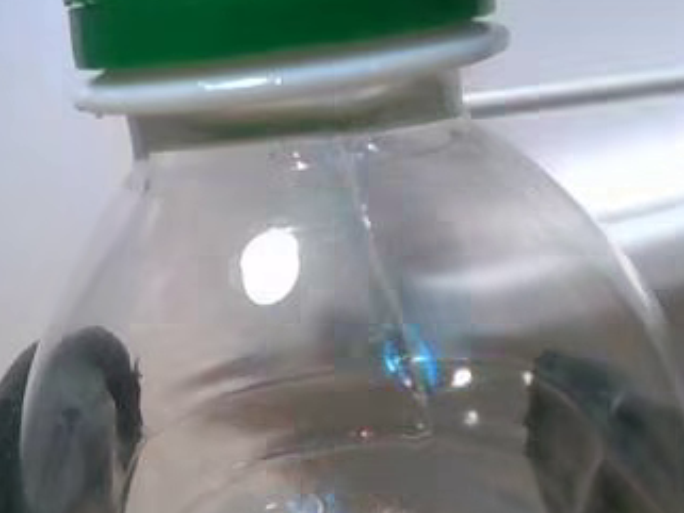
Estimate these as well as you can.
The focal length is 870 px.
The distance between the camera and point (18, 471) comes out to 69 millimeters.
As far as I can tell, point (222, 43) is 61 millimeters from the camera.
Measured from the camera, point (248, 50) is 61 millimeters away.
